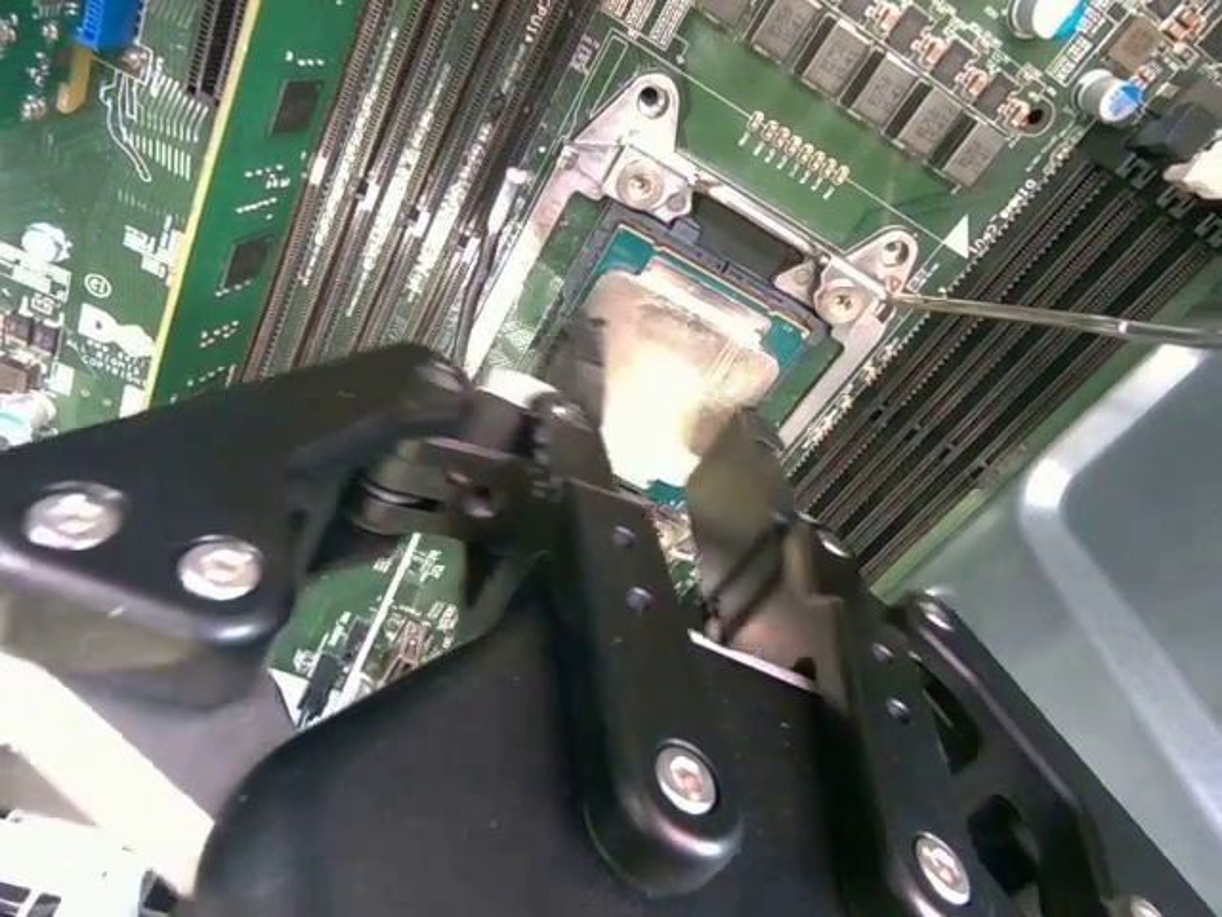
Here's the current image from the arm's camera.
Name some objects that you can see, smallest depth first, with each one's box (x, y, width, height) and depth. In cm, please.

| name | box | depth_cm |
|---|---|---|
| black memory slot | [187, 0, 59, 105] | 12.6 |
| silver capacitor | [1073, 69, 71, 57] | 12.7 |
| metal CPU socket bracket | [468, 73, 450, 370] | 13.6 |
| green circuit board | [0, 0, 359, 428] | 14.8 |
| silver capacitor | [21, 222, 50, 42] | 15.0 |
| gray metal panel | [909, 348, 313, 565] | 15.5 |
| green circuit board | [271, 537, 193, 166] | 21.2 |

